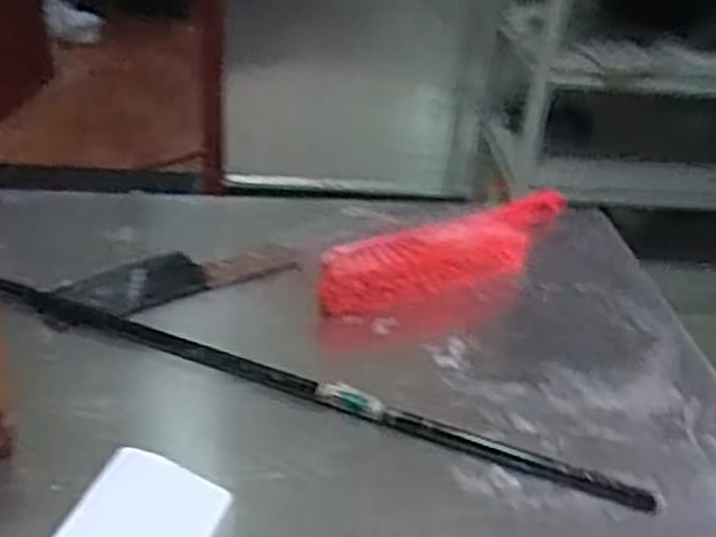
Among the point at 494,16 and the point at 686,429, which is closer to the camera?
the point at 686,429

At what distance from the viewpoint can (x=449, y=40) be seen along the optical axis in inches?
110.19

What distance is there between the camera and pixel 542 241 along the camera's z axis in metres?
1.10

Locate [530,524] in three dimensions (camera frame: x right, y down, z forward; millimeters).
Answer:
(132, 197, 660)

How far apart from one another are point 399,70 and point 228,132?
1.905 ft

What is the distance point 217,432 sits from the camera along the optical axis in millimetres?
720

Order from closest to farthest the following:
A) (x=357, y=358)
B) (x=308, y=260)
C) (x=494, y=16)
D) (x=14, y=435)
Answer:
(x=14, y=435), (x=357, y=358), (x=308, y=260), (x=494, y=16)

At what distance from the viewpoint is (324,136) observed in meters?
2.93

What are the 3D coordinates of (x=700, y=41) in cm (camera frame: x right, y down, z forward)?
(98.9, -64.9, 262.7)

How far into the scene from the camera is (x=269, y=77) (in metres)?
2.84

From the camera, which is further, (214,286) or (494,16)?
(494,16)

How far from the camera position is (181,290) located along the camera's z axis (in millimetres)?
926

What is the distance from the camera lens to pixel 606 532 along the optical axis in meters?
0.66

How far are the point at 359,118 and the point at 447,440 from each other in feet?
7.42

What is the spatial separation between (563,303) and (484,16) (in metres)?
1.96

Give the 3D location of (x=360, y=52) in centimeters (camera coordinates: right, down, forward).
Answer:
(0.7, -66.7, 281.7)

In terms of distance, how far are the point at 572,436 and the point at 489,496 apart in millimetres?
119

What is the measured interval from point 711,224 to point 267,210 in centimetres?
169.0

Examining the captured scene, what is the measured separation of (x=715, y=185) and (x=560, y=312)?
5.266ft

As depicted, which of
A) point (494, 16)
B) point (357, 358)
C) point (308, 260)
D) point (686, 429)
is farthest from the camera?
point (494, 16)

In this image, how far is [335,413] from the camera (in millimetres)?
755

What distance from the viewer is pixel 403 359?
858 millimetres

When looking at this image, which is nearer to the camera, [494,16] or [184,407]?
[184,407]
